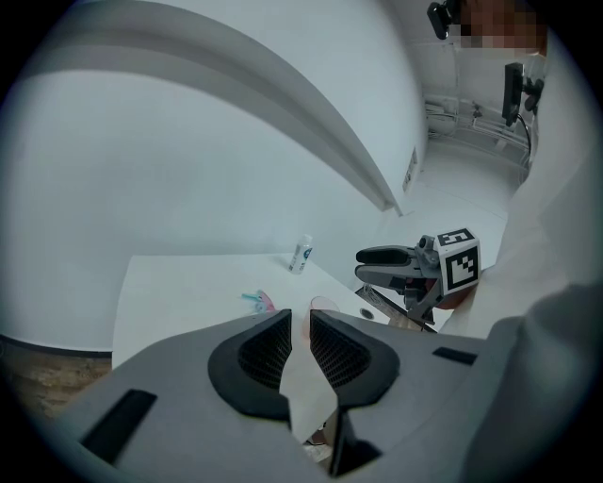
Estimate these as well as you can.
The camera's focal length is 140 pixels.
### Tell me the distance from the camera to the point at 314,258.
1082 millimeters

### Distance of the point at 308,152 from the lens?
643 millimeters

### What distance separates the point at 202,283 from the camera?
362 millimeters

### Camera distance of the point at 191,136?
326 millimeters

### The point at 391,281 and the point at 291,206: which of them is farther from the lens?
The point at 291,206

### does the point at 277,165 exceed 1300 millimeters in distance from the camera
No

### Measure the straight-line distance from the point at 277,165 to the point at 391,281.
605 millimeters

